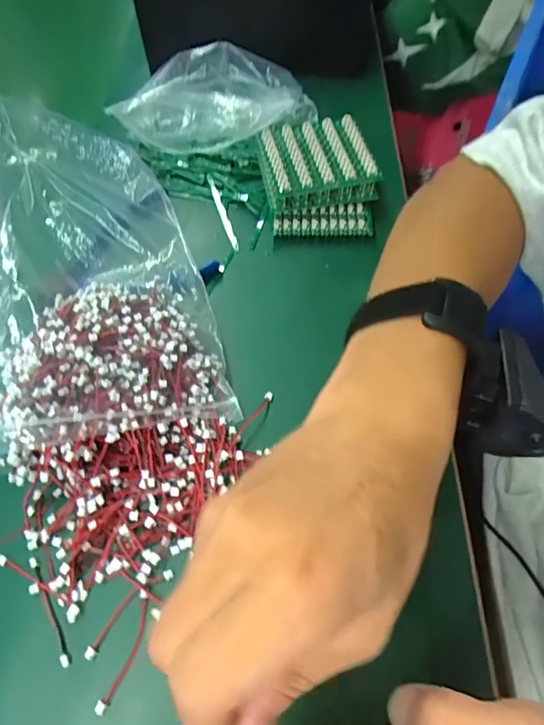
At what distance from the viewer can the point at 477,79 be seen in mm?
1034

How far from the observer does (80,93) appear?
136.6 centimetres

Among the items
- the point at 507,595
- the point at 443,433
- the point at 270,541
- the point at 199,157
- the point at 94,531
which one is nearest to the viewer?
the point at 270,541

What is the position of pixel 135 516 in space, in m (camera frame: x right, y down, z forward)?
(-0.077, 0.087, 0.261)

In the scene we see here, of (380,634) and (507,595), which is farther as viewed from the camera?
(507,595)

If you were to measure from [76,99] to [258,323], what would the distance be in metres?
1.389

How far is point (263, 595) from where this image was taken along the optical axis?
120mm

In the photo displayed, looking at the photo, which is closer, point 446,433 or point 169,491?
point 446,433

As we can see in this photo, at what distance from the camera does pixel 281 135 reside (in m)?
0.397

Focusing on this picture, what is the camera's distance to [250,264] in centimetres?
37.5

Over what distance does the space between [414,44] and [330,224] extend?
31.52 inches

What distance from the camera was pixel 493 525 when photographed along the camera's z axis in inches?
15.08

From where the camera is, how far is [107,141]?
1.107ft

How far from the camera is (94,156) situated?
33.0 cm

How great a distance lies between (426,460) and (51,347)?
213 millimetres

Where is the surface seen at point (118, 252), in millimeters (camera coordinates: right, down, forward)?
(-103, -74, 313)

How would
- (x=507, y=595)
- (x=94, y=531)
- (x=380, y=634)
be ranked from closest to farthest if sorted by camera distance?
1. (x=380, y=634)
2. (x=94, y=531)
3. (x=507, y=595)

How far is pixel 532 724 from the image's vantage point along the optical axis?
14.3 centimetres

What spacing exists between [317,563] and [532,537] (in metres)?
0.320

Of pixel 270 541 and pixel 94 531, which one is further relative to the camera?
pixel 94 531

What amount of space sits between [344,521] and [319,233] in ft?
0.933

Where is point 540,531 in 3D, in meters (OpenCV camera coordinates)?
(0.208, 0.131, 0.361)

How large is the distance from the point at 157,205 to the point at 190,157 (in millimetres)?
85
